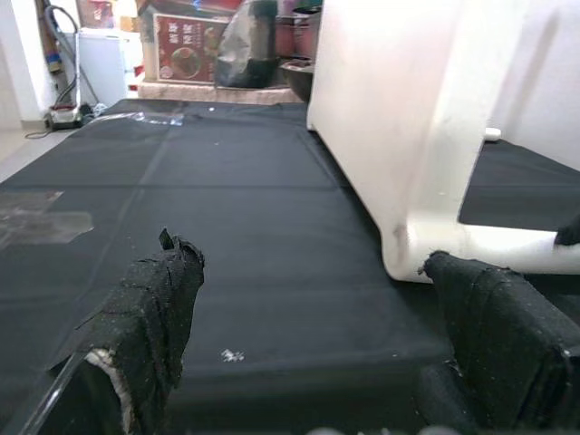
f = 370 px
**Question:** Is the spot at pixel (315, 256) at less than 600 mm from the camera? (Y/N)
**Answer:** Y

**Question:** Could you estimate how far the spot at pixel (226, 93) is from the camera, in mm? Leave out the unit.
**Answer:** 1214

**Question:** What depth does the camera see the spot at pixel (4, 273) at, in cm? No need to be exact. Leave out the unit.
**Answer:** 26

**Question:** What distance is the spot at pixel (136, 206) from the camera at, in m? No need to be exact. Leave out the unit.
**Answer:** 0.37

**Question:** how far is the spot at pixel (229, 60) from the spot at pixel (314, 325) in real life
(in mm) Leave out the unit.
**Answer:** 1130

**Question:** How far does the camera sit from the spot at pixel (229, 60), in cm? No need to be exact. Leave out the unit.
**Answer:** 118

